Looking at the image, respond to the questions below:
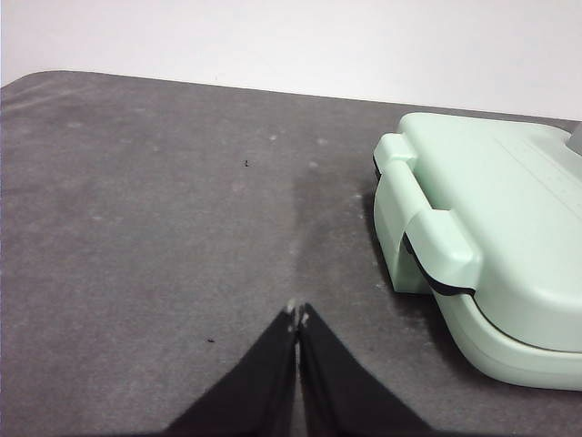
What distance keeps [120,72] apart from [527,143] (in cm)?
60.6

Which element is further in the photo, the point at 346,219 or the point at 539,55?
the point at 539,55

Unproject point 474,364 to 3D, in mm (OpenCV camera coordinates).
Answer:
(99, 82, 233)

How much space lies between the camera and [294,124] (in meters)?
0.58

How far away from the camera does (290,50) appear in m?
0.67

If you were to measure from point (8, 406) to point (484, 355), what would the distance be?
246 mm

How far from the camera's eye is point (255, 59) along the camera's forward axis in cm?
67.0

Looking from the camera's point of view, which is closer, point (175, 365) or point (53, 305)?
point (175, 365)

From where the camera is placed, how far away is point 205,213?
37.0 centimetres

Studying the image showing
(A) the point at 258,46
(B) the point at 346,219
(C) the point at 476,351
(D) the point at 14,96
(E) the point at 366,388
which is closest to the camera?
(E) the point at 366,388

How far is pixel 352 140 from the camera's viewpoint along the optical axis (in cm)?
54.5

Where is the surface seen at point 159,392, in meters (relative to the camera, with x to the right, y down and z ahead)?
(-0.074, 0.093, 0.223)

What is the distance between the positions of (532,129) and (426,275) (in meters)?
0.23

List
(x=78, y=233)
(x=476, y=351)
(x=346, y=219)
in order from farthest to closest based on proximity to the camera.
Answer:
(x=346, y=219), (x=78, y=233), (x=476, y=351)

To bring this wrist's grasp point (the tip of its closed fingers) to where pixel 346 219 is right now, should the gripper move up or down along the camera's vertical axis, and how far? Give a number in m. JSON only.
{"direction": "up", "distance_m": 0.029}

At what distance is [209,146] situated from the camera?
48.8cm

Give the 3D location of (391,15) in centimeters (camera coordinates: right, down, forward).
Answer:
(14.5, -31.4, 64.3)

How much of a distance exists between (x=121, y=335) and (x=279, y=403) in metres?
0.20

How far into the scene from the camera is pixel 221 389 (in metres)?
0.08

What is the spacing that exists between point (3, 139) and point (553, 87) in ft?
2.67

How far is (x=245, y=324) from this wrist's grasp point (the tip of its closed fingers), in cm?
15.4

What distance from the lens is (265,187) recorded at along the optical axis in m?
0.42

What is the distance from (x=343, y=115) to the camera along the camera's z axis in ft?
2.05

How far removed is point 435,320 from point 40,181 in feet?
1.20

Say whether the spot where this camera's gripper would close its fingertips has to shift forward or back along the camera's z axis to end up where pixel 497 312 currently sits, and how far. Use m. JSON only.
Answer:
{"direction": "forward", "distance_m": 0.085}

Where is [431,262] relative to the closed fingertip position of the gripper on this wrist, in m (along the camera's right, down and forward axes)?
(0.074, -0.005, 0.109)

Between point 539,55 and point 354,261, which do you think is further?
point 539,55
